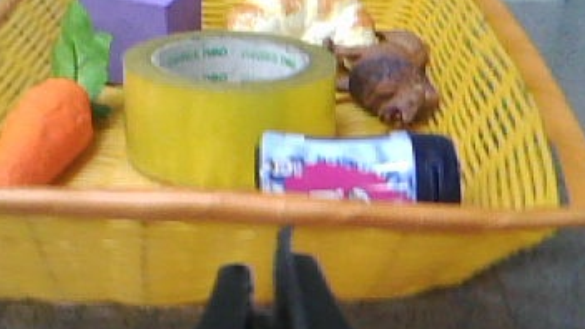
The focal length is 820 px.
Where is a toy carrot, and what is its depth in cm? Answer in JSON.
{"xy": [47, 128], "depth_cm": 39.3}
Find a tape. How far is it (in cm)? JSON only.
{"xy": [205, 93], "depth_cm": 37.2}
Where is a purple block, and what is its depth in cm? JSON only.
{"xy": [135, 2], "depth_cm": 48.8}
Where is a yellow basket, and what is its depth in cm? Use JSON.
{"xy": [32, 243], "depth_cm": 27.6}
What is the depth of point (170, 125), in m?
0.384
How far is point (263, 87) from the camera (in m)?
0.378
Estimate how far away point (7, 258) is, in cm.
28.4
